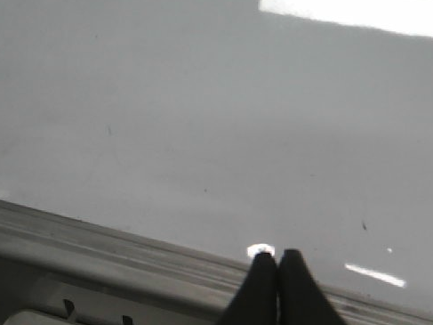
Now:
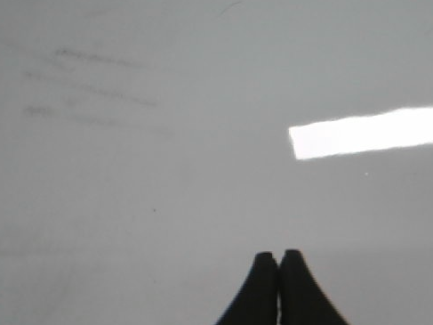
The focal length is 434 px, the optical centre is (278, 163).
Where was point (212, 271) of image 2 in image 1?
[168, 41]
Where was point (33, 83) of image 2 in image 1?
out of view
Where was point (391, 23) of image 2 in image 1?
out of view
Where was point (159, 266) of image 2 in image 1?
[99, 19]
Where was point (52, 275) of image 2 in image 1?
out of view
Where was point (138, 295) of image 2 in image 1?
[66, 46]
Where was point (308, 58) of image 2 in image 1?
out of view
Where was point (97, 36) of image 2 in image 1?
out of view
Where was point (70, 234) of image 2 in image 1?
out of view
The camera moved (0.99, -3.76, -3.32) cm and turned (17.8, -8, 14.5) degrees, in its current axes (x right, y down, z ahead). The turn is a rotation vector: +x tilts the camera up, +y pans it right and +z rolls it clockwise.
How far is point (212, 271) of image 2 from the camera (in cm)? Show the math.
Same point in image 1: (168, 41)
Lens distortion: small
With the camera's turn undone = (168, 41) rotated by (-17.8, 8, -14.5) degrees = (224, 201)
Shift in y = 201 − 271 = -70 px
Pixels from centre = 201 − 163 = 38 px
Depth = (focal length × move down − pixels from centre × move ahead) / shift = (434 × (-3.76) − 38 × (-3.32)) / (-70) = (-1631.84 − (-126.16)) / (-70) = -1505.68 / (-70) = 21.5 cm
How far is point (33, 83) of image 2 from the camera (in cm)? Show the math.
Same point in image 1: out of view, so can't triangulate
Depth ≈ 30.3 cm
